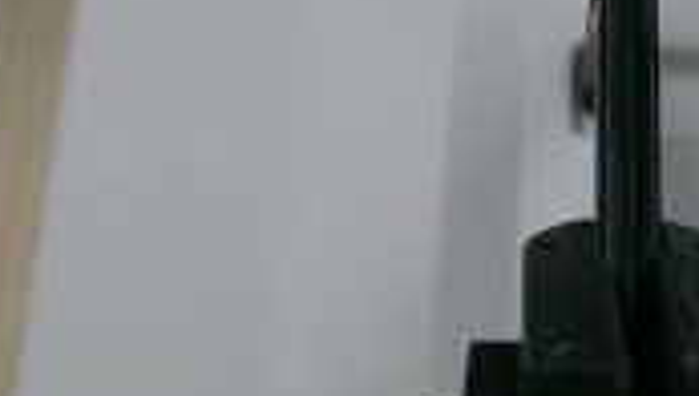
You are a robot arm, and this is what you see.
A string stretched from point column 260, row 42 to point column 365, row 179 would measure 1.2 inches.
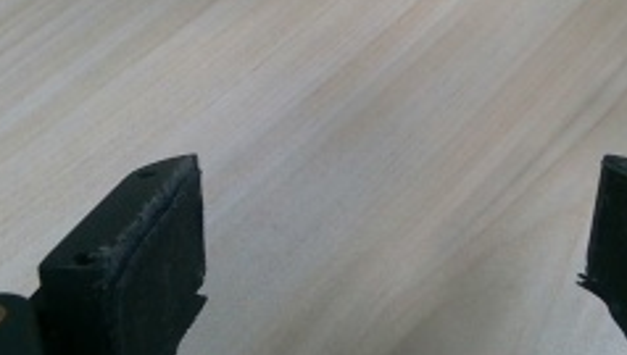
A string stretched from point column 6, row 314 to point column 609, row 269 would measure 3.4 inches.
